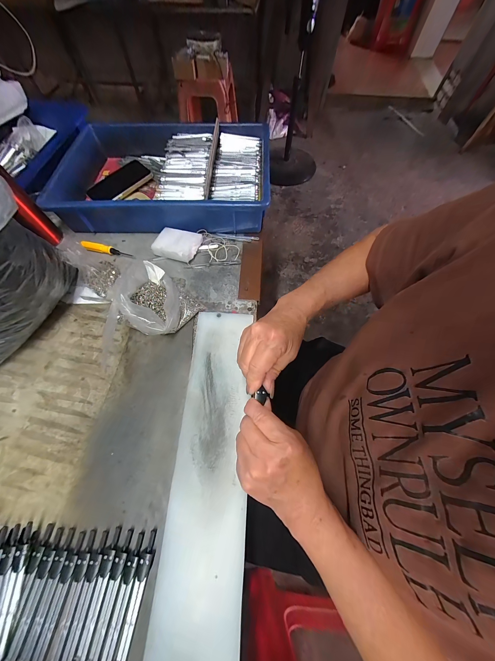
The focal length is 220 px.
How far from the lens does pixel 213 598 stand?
0.231 metres

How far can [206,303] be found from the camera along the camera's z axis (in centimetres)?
39.7

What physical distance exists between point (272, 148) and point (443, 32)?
1262 millimetres

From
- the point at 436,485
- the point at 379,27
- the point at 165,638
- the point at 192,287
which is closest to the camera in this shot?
the point at 436,485

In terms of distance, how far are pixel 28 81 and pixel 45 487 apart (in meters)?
1.998

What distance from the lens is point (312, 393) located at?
14.06 inches

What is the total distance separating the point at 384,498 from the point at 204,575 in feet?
0.682

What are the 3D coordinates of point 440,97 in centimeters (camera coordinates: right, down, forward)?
(123.3, -148.9, 142.8)

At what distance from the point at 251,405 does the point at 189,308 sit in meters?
0.211

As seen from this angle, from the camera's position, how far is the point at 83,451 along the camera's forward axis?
300mm

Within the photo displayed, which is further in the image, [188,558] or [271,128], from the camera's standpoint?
[271,128]

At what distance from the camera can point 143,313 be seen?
13.34 inches

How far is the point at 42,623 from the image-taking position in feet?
0.744

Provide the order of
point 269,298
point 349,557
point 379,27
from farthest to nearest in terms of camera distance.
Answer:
point 379,27, point 269,298, point 349,557

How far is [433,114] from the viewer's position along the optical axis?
4.930ft

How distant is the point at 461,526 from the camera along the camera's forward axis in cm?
14.4

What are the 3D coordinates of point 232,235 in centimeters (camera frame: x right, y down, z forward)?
(-3.1, -19.4, 45.8)

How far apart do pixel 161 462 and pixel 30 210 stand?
0.484 m

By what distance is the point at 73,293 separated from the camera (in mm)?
406

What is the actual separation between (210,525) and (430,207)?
174.9 centimetres

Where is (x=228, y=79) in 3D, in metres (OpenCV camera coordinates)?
(-0.092, -1.245, 1.111)

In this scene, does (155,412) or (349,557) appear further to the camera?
(155,412)

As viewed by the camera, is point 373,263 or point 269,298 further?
point 269,298
